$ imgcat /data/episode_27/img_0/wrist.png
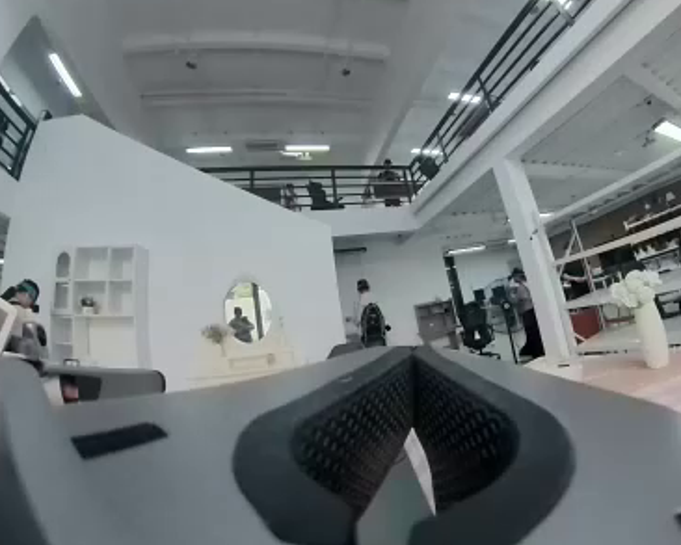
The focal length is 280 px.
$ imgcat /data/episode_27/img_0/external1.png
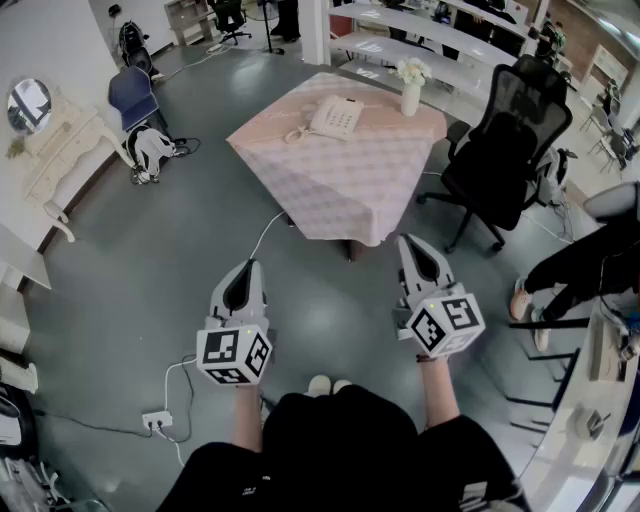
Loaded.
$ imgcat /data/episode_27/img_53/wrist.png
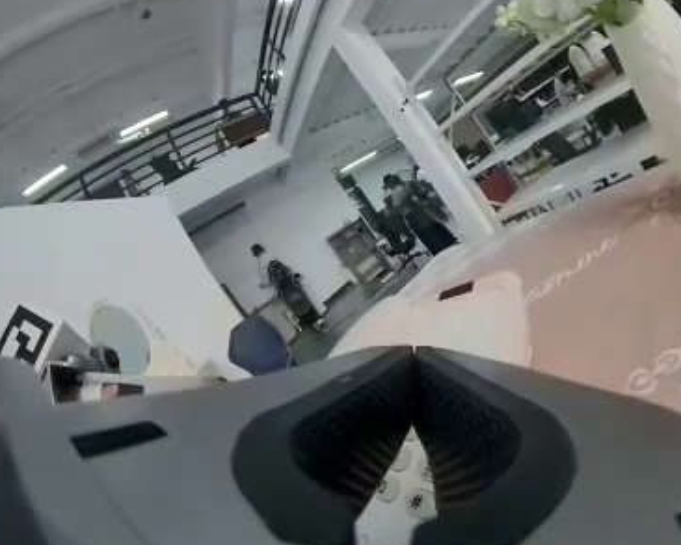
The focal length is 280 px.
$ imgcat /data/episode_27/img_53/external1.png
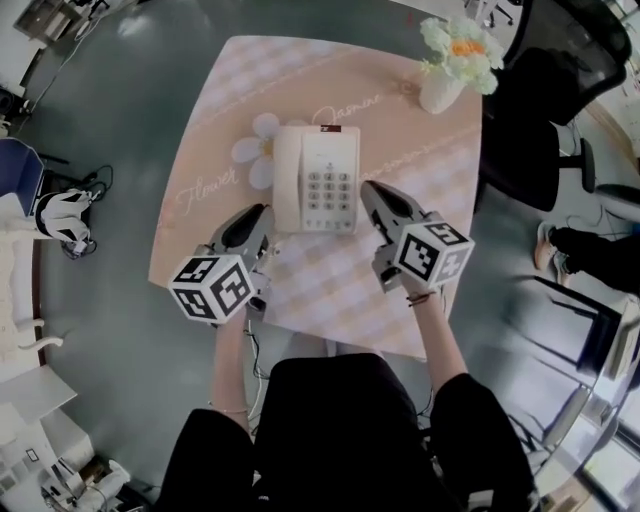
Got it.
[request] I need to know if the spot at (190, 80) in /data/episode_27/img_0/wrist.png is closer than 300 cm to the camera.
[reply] no
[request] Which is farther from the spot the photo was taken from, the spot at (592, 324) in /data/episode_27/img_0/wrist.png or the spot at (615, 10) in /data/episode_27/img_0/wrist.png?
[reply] the spot at (592, 324) in /data/episode_27/img_0/wrist.png
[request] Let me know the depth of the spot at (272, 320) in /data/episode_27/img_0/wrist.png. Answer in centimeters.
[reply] around 279 cm
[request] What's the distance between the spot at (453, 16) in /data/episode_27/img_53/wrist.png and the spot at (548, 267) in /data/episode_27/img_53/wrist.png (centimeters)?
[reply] around 414 cm
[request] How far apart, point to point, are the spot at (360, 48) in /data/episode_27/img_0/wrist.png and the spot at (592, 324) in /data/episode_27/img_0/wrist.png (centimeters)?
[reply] around 619 cm
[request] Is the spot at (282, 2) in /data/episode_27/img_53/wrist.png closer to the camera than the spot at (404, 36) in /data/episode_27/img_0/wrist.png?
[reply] yes
